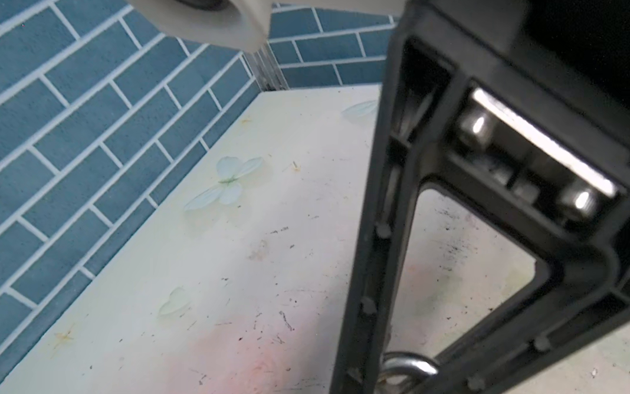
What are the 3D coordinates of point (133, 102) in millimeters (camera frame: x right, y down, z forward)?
(-229, -106, 628)

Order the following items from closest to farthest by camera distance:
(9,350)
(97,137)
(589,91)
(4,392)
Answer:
(589,91)
(4,392)
(9,350)
(97,137)

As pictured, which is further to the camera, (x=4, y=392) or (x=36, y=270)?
(x=36, y=270)

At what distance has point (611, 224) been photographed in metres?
0.057

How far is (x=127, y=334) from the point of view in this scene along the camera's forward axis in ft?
1.466

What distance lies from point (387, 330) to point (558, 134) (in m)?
0.046

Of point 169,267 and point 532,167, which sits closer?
point 532,167

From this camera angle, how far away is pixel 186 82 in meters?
0.689

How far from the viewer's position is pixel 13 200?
0.524 metres

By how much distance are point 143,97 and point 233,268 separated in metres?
0.300

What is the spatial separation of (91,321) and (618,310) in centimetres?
53.4

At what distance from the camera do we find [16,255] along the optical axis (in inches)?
20.55

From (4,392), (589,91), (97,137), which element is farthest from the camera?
(97,137)

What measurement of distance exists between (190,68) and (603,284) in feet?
2.295

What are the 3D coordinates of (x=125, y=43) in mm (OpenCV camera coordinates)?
(-230, -173, 624)

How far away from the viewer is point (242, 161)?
0.613 m

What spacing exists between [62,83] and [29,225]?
15.8cm

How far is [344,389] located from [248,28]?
83mm

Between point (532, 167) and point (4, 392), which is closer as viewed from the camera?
point (532, 167)

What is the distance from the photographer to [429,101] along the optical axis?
0.071 metres

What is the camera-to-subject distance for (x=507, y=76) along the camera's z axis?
6.2 centimetres

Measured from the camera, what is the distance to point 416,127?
7.2 cm

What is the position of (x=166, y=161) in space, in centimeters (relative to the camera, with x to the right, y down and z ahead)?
(-20.8, -3.8, 66.4)
